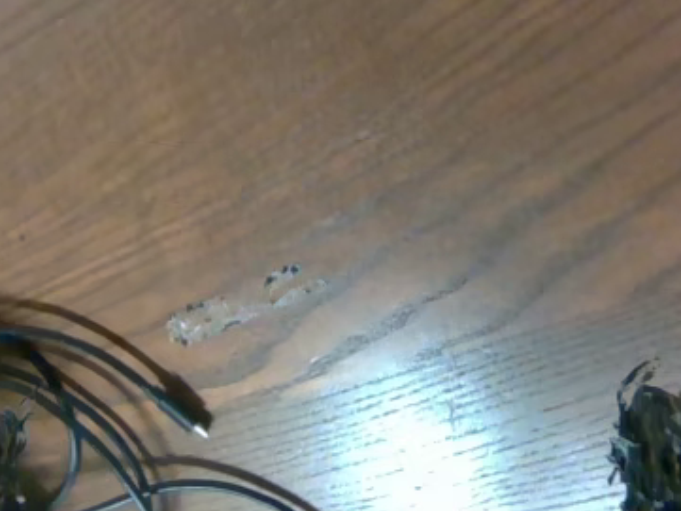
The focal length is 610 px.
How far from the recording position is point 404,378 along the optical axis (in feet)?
0.828

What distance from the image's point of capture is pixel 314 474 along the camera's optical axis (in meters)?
0.276

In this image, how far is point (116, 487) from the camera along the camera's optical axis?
31.1cm

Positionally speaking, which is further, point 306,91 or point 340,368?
point 340,368

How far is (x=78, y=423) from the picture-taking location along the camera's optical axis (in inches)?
12.09

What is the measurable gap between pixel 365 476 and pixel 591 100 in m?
0.175

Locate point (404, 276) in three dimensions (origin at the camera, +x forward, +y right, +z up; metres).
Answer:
(0.242, 0.024, -0.008)

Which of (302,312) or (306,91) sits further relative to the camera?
(302,312)

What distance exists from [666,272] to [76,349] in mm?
258

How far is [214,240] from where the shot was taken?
0.260 meters

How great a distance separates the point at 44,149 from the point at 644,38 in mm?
247

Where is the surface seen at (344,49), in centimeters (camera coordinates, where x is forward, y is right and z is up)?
(22.6, 0.1, 7.7)

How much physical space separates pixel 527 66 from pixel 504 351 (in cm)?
10.4

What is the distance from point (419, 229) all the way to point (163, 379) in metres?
0.142

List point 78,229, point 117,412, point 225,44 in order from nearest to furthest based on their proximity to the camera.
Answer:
1. point 225,44
2. point 78,229
3. point 117,412

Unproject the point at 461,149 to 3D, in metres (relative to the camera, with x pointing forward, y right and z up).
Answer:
(0.224, 0.043, 0.038)

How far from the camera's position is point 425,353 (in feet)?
0.812

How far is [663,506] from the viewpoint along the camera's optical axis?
0.269ft

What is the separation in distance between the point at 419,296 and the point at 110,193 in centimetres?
14.4

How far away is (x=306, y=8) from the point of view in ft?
0.741

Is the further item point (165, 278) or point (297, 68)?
point (165, 278)

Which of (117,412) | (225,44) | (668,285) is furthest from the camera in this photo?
(117,412)

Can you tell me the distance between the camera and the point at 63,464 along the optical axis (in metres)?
0.317
